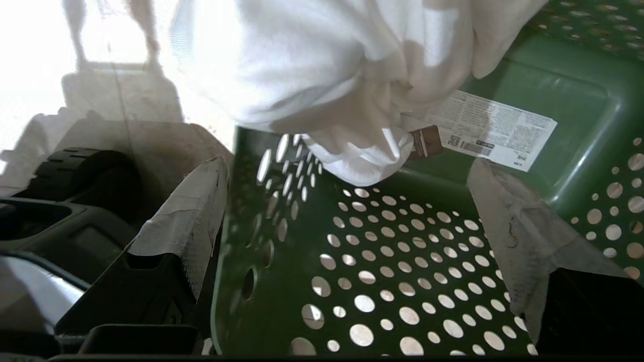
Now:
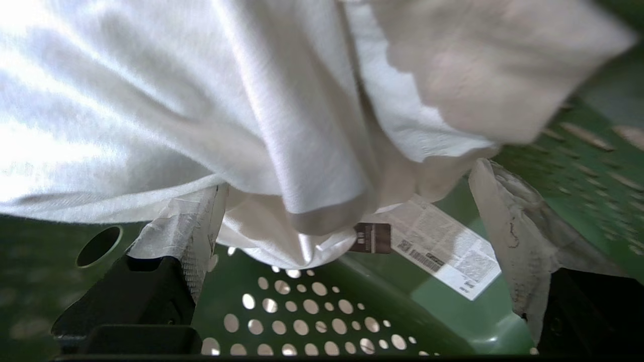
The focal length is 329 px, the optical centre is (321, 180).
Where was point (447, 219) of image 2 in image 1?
[488, 103]
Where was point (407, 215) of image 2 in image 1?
[450, 112]
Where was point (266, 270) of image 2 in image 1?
[341, 196]
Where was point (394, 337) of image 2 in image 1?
[466, 221]
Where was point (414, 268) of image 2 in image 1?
[467, 158]
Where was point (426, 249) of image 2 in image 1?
[475, 137]
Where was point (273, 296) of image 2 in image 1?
[356, 214]
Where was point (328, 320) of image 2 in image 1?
[407, 222]
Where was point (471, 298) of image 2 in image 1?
[526, 170]
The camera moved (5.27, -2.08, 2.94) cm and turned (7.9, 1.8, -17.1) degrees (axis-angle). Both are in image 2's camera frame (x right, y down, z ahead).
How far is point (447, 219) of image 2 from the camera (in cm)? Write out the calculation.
Match in image 1: (488, 103)
Lens distortion: small
Corrected for the turn = (488, 103) rotated by (-7.9, -1.8, 17.1) degrees = (482, 199)
Disparity in x = 482 - 447 = 35 px
Pixels from centre = 482 - 321 = 161 px
Depth = (focal length * move right - pixels from centre * move ahead) / disparity = (329 * 5.27 - 161 * 2.94) / 35 = (1733.83 - 473.34) / 35 = 1260.49 / 35 = 36.0 cm
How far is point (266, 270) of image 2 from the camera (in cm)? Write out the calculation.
Match in image 1: (341, 196)
Lens distortion: small
Corrected for the turn = (341, 196) rotated by (-7.9, -1.8, 17.1) degrees = (319, 245)
Disparity in x = 319 - 266 = 53 px
Pixels from centre = 319 - 321 = -2 px
Depth = (focal length * move right - pixels from centre * move ahead) / disparity = (329 * 5.27 - (-2) * 2.94) / 53 = (1733.83 - (-5.88)) / 53 = 1739.71 / 53 = 32.8 cm
